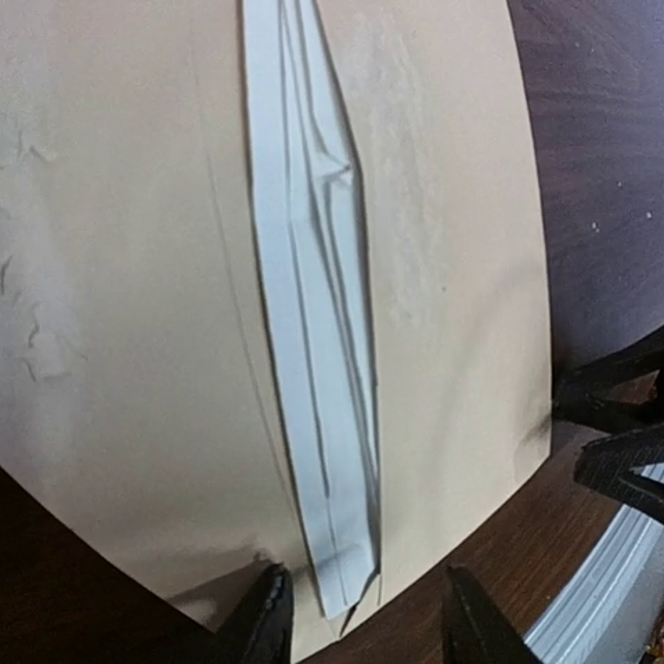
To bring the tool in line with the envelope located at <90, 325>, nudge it left.
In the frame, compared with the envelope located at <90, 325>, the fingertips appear lower.
